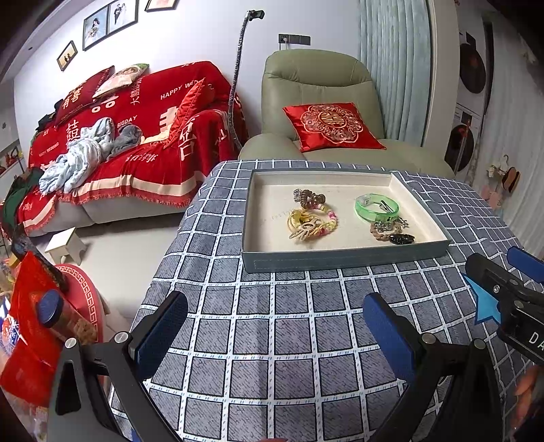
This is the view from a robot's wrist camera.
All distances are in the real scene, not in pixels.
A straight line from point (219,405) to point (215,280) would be 14 centimetres long.
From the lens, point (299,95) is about 103 centimetres away.
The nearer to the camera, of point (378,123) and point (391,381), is point (391,381).
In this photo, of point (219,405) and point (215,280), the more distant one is point (215,280).
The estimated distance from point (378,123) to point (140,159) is 141 centimetres.
